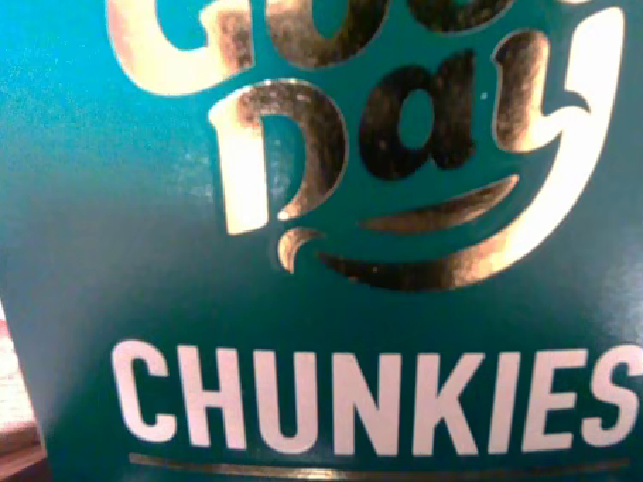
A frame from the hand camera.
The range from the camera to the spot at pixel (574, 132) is 3.9 cm.
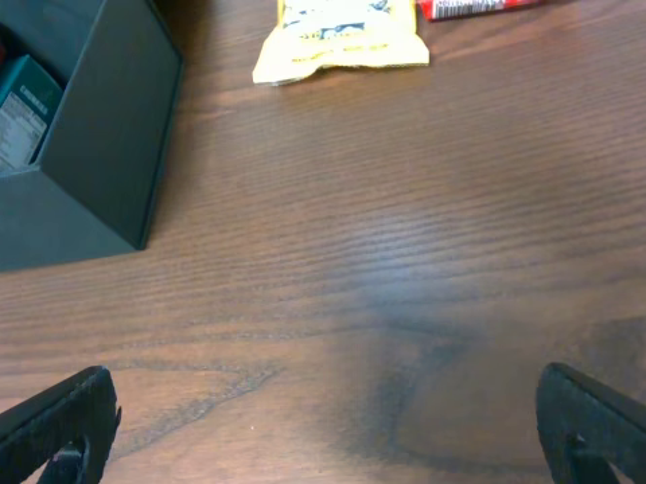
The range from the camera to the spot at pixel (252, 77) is 31.1 cm.
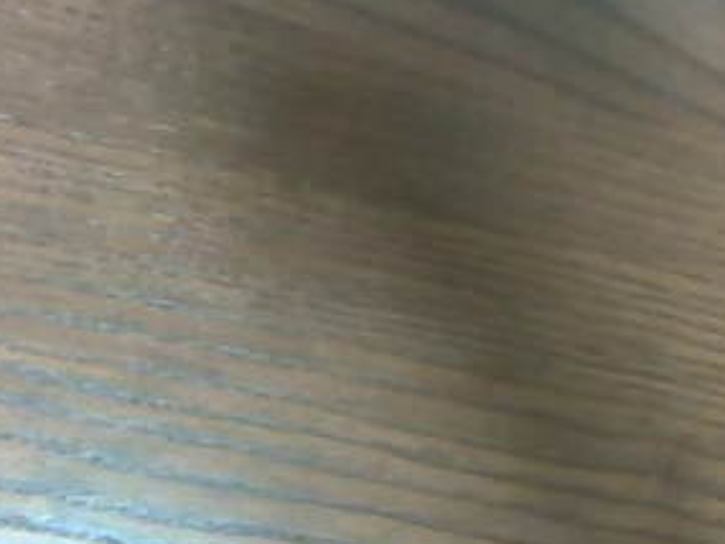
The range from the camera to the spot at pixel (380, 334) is 26.0 cm.
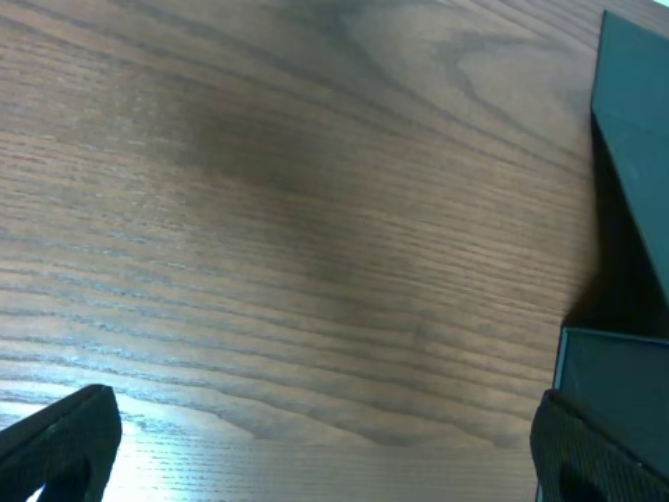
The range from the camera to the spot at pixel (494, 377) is 30.3 cm.
